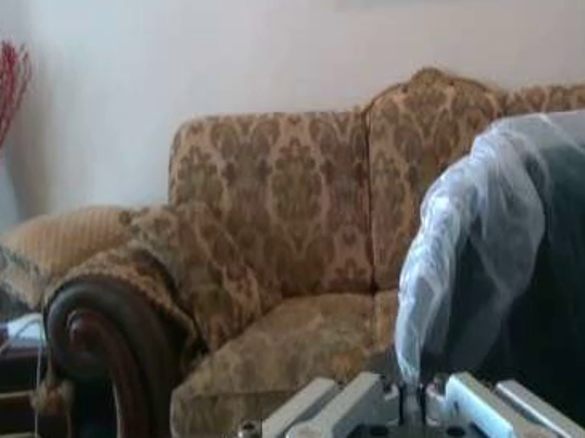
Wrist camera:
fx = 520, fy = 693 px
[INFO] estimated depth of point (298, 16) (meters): 2.2
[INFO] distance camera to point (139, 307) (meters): 1.5
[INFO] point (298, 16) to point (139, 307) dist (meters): 1.2
